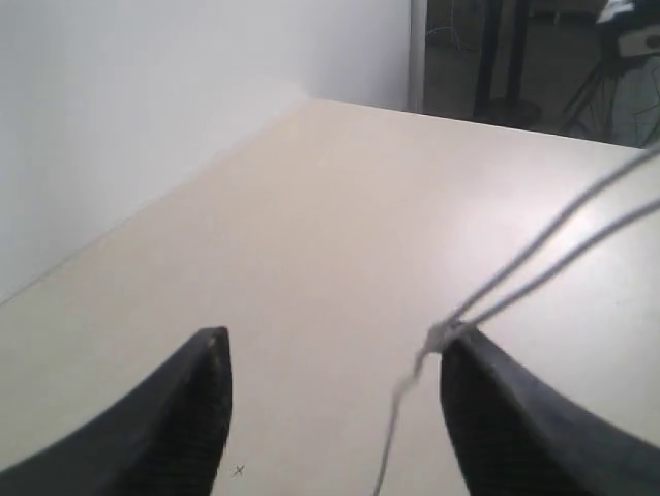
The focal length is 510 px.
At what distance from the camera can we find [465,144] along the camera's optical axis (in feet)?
2.816

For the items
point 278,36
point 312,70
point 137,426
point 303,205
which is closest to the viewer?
point 137,426

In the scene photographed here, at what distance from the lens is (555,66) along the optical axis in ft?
10.242

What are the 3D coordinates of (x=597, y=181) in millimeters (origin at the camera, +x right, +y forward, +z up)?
(387, 742, 96)

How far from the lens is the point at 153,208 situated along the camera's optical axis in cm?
75.9

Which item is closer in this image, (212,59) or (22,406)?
(22,406)

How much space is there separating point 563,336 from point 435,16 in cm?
341.2

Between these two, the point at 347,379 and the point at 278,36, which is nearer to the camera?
the point at 347,379

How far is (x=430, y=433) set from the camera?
0.449 m

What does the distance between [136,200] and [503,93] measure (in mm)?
2593

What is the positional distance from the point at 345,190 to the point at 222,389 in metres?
0.668

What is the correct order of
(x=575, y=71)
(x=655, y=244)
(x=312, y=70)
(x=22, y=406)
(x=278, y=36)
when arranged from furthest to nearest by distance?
(x=575, y=71)
(x=312, y=70)
(x=278, y=36)
(x=655, y=244)
(x=22, y=406)

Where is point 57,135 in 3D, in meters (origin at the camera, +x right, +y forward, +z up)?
(-0.323, 0.604, 0.134)

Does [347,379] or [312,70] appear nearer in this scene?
[347,379]

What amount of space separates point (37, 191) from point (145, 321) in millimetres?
206

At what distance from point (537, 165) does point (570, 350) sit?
1.220 feet

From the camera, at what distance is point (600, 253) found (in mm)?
619

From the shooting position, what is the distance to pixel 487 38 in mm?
2552

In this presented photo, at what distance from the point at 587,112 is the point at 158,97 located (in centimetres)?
234.9

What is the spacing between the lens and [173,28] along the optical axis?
70.6cm

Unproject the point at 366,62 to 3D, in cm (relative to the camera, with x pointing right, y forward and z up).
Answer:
(9.1, 125.3, 46.2)

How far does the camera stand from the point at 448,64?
3.318 meters

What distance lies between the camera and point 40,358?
0.541m
